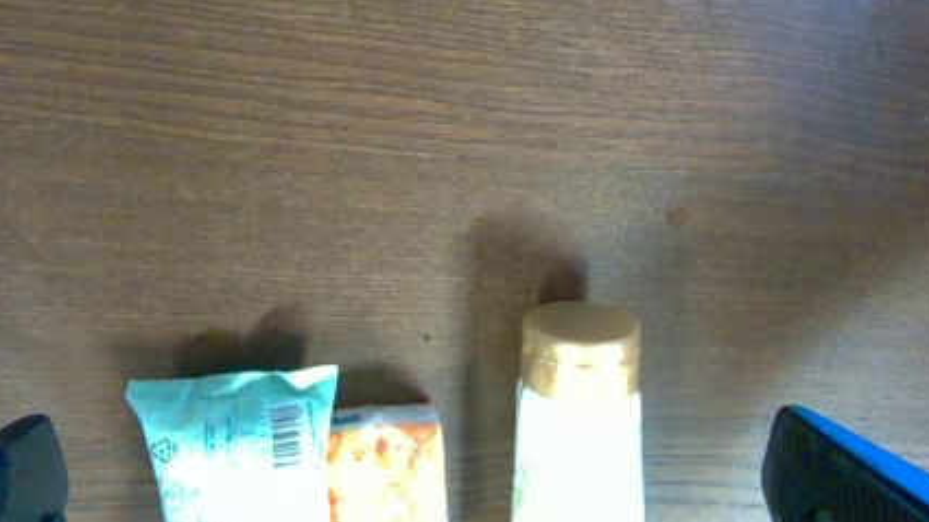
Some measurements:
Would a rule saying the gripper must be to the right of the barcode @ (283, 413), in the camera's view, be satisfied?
yes
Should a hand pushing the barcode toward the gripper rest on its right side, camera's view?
no
